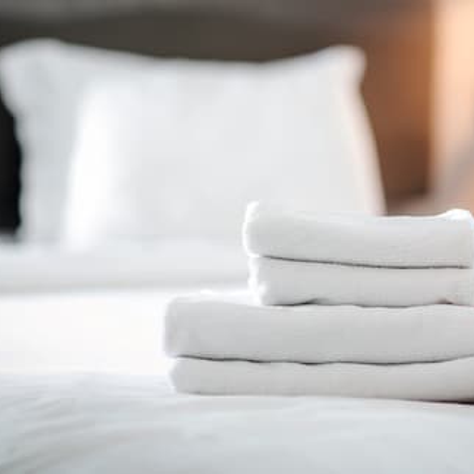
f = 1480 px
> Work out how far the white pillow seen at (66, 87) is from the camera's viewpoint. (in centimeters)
The depth is 278.6 cm.
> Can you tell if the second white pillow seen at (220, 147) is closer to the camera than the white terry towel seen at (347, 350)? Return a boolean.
false
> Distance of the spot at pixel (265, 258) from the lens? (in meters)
I'd say 1.281 m.
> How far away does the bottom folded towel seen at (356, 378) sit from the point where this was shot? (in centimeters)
Roughly 126.5 cm from the viewpoint.
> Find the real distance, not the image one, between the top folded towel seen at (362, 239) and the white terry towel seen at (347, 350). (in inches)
Looks like 3.8 in.
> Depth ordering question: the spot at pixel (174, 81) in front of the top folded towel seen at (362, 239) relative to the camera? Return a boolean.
false
